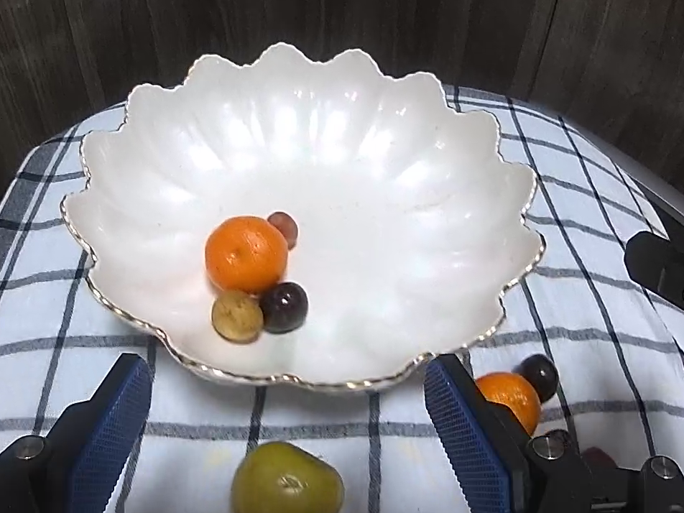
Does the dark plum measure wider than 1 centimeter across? yes
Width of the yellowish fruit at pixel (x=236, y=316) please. 2.7 centimeters
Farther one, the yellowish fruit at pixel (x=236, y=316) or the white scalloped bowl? the white scalloped bowl
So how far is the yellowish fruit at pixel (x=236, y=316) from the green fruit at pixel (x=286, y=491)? 9.1 centimeters
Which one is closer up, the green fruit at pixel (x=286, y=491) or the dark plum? the green fruit
